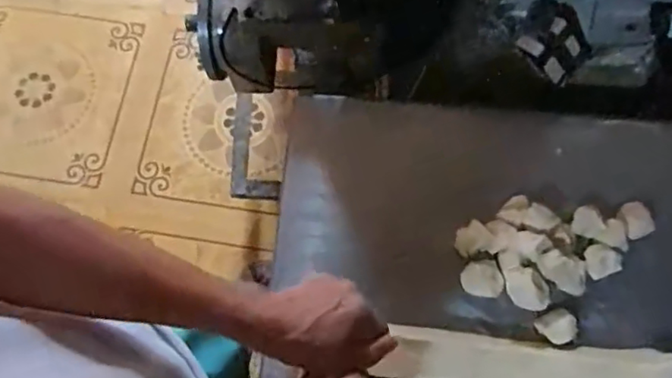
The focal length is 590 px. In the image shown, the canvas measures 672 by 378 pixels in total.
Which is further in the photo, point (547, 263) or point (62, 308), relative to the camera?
point (547, 263)

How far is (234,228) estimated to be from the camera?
4.947ft

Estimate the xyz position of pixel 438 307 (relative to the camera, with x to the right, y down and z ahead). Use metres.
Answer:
(0.112, 0.131, 0.650)

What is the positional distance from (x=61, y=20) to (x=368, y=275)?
1.406 meters

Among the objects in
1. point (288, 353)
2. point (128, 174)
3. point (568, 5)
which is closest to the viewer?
point (288, 353)

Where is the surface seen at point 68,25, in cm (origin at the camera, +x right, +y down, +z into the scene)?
(-75.2, -46.0, 166.1)

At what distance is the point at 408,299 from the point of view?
0.656 m

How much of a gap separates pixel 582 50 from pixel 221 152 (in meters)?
1.021

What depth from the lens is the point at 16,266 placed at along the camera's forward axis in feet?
1.356

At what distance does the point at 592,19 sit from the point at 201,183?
1.052 m

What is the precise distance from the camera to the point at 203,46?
36.66 inches

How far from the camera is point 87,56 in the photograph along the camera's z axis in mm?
1643

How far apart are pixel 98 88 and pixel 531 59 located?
127.5 centimetres

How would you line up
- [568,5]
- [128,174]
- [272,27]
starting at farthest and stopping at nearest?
[128,174] > [272,27] > [568,5]

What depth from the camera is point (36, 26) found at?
5.461 feet

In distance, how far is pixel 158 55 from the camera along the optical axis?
1641 millimetres

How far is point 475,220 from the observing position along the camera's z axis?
2.145ft

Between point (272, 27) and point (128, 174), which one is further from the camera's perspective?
point (128, 174)

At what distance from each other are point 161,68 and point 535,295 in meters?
1.301

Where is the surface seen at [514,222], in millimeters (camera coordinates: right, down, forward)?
(197, 36, 650)

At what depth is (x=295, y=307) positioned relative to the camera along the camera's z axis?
0.523 m

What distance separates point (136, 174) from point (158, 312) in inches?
44.79

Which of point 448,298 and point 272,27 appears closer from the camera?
point 448,298
